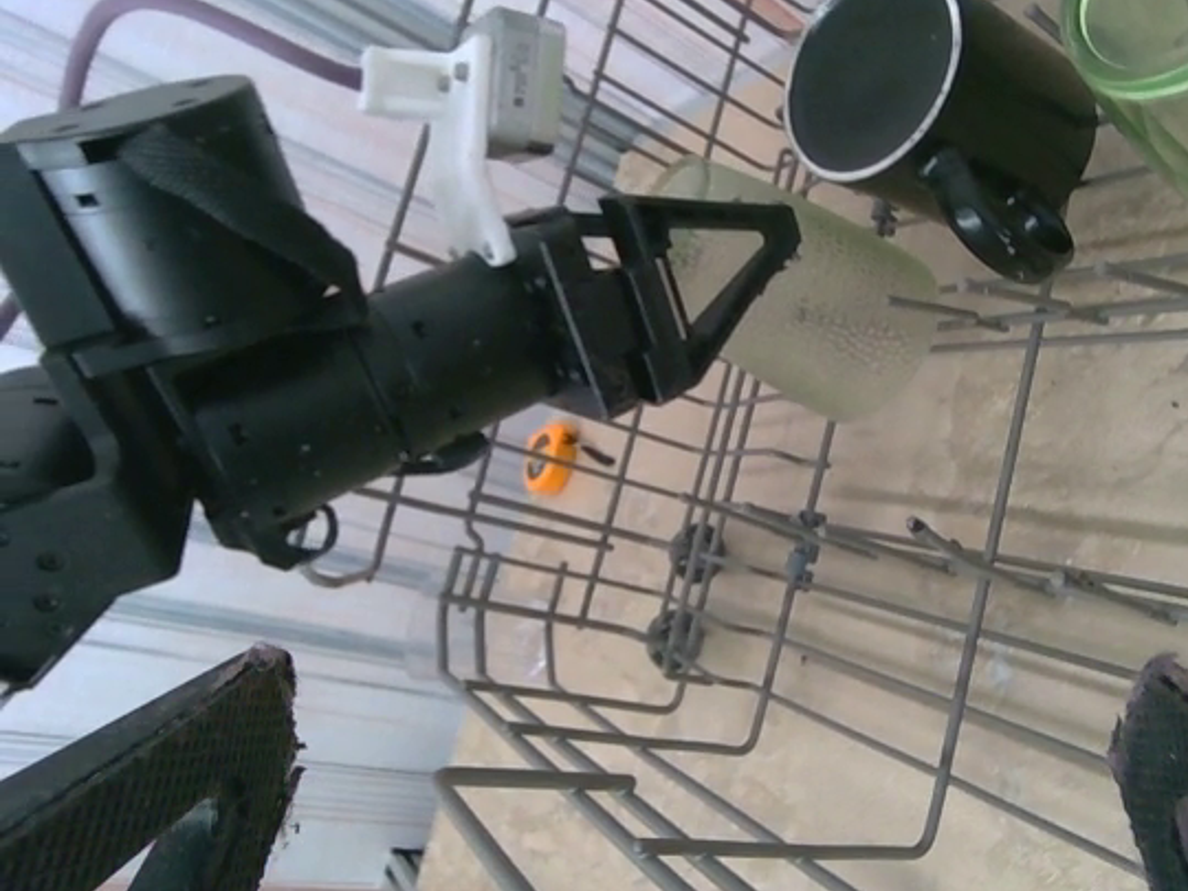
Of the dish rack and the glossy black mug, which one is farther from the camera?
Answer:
the dish rack
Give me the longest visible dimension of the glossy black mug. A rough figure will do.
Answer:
approx. 121 millimetres
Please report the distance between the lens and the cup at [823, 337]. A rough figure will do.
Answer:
approx. 349 millimetres
